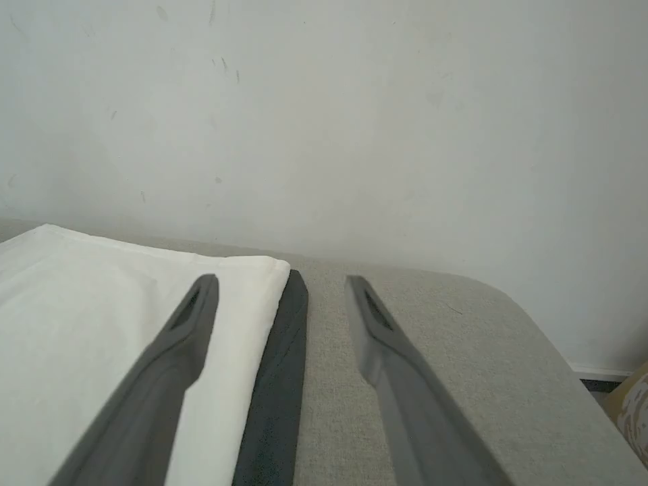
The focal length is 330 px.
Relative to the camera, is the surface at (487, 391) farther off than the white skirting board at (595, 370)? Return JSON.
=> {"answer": false}
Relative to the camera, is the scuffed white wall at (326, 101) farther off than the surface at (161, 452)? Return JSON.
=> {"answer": true}
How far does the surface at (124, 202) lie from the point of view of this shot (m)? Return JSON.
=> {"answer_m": 0.513}
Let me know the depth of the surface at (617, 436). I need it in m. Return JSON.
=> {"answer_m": 0.308}
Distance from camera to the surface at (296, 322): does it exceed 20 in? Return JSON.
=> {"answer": false}
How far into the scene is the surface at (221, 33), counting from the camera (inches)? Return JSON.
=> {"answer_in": 15.5}
